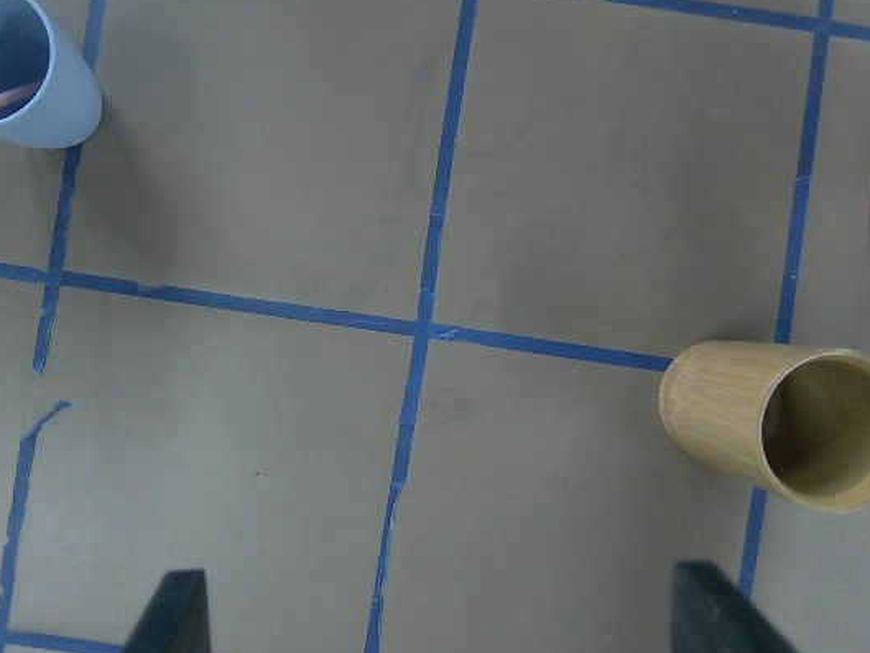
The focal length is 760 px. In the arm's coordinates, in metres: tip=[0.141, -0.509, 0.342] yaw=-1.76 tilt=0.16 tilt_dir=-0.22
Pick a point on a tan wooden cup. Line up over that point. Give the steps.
Tan wooden cup: at (800, 420)
Where the gripper would land: (397, 427)
Gap right in the image ≈ 0.247 m
Gap up in the image ≈ 0.003 m
Image right, in the arm's axes = (cos(yaw), sin(yaw)) = (cos(-1.76), sin(-1.76)) = (-0.188, -0.982)
Image up, in the arm's axes = (-sin(yaw), cos(yaw)) = (0.982, -0.188)
Move = gap right × image right + gap up × image up = 0.247 × (-0.188, -0.982) + 0.003 × (0.982, -0.188) = (-0.043, -0.243) m
Goal = tip + move = (0.141, -0.509) + (-0.043, -0.243) = (0.098, -0.752) m
Length of the move = √((-0.043)² + (-0.243)²) = 0.247 m
Lined up before the move (within 0.02 m)? 0.247 ≥ 0.02, so no
